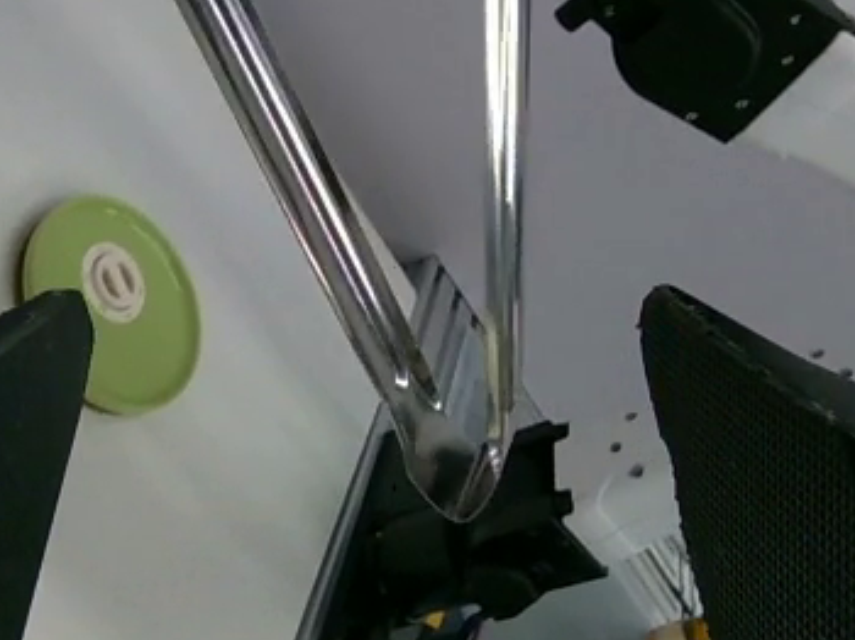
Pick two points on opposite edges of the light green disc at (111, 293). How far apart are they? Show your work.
Actual span ~ 11.5 cm
Endpoints: (58, 206), (173, 396)
Span in pixels = sqrt((173 - 58)**2 + (396 - 206)**2) = 222 px
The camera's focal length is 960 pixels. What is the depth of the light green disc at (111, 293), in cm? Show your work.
Depth = focal length * actual span / span in pixels = 960 * 11.5 / 222 = 49.7 cm
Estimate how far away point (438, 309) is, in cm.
82.4
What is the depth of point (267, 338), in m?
0.603
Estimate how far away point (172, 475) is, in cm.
48.6
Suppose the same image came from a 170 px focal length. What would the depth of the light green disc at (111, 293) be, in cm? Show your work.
Depth = focal length * actual span / span in pixels = 170 * 11.5 / 222 = 8.8 cm
